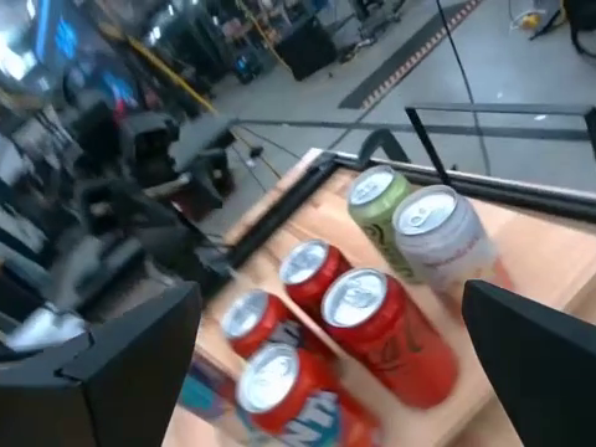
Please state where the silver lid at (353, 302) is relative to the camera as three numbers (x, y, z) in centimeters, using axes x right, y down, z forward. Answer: 4.1, 5.6, 29.7
